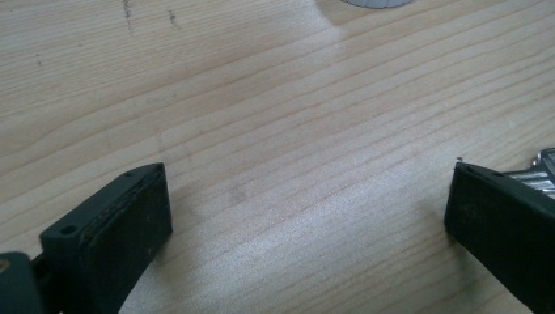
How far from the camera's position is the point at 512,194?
0.211ft

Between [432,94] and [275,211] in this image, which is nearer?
[275,211]

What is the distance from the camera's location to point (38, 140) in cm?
11.0

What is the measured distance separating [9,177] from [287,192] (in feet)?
0.334

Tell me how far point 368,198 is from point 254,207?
4.0 centimetres

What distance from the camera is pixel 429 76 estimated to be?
124 millimetres

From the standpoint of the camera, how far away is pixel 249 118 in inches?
4.52

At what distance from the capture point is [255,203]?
0.099m

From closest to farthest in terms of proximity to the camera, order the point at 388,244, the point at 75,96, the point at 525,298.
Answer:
the point at 525,298
the point at 388,244
the point at 75,96

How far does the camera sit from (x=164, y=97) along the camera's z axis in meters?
0.120

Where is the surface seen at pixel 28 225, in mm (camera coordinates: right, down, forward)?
(-85, 23, 96)

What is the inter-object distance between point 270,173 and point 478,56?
0.111 m

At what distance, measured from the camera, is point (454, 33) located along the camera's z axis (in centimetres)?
13.6

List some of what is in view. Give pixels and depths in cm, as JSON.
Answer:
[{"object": "keys", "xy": [539, 173], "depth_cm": 8.9}]

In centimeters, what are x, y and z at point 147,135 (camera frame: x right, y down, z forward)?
(-5.1, -0.9, 11.1)

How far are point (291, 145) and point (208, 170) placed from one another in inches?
1.27

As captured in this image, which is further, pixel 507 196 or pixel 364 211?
pixel 364 211

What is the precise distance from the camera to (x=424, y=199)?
0.099 meters
